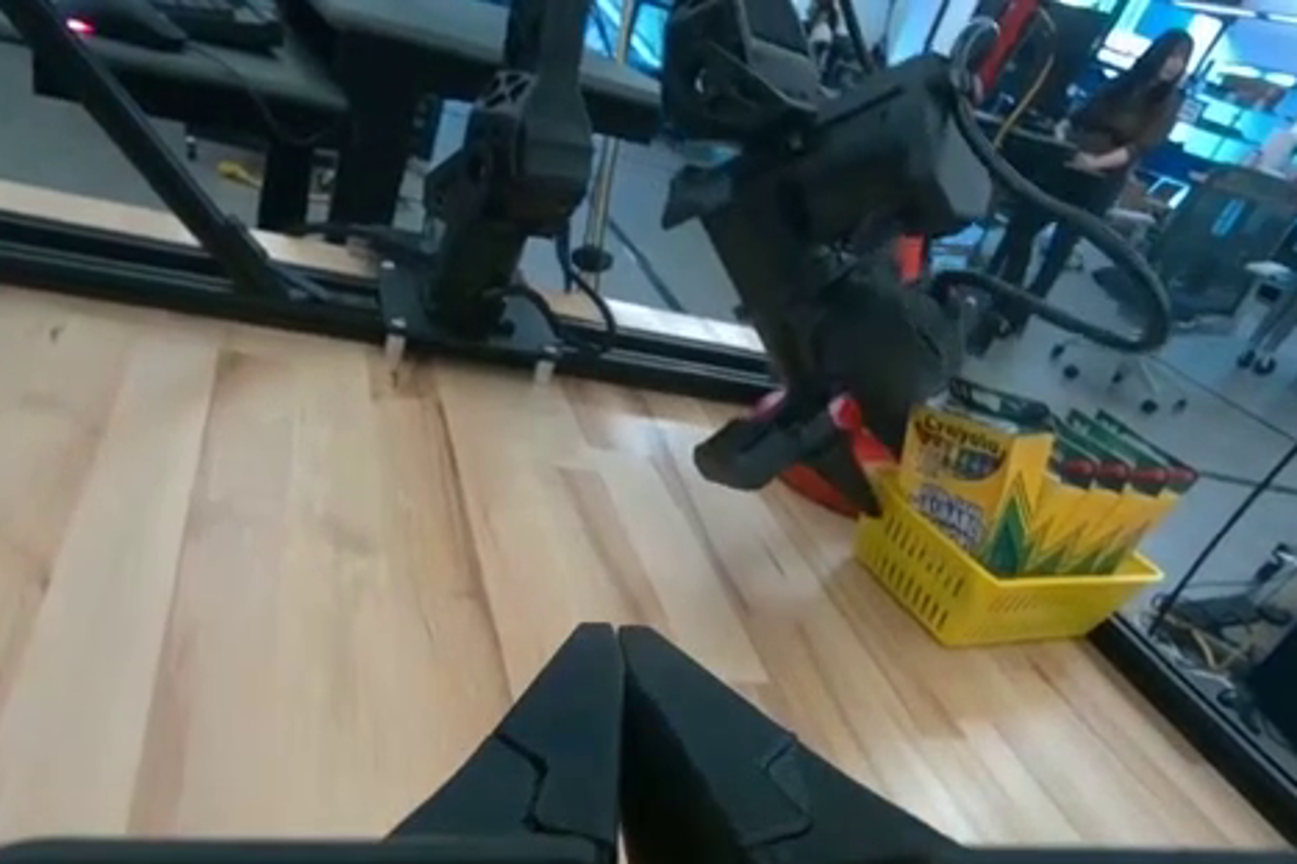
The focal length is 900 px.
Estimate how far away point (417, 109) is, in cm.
98.7
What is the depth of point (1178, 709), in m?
0.500
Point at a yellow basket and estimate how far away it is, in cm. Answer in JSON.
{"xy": [978, 609], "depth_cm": 48.5}
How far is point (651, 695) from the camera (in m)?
0.085
